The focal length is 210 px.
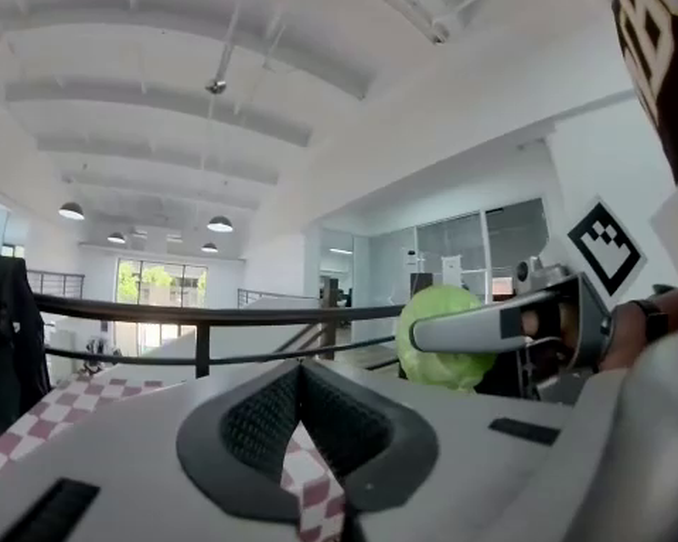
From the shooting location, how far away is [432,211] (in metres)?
3.538

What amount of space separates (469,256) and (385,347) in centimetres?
232.9

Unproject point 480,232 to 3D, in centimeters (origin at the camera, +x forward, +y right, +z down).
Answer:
(328.2, 234.6, -59.3)

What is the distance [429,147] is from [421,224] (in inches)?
99.75

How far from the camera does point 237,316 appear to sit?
2.832 ft

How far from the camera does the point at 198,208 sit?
5089 mm

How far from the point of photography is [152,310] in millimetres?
644

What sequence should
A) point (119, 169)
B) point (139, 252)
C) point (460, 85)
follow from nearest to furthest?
point (460, 85) → point (119, 169) → point (139, 252)

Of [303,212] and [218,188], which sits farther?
[218,188]

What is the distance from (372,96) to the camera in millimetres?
2250

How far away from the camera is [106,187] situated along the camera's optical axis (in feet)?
9.951

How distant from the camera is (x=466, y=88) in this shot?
139.8 centimetres

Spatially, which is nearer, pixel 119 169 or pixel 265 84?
pixel 265 84

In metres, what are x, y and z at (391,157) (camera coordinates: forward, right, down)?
(2.102, 0.583, -1.182)

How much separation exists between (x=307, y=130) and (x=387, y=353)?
432.7 centimetres

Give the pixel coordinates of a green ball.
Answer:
[442, 303]

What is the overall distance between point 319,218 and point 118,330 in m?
7.571

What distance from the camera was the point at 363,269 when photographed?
5008 mm
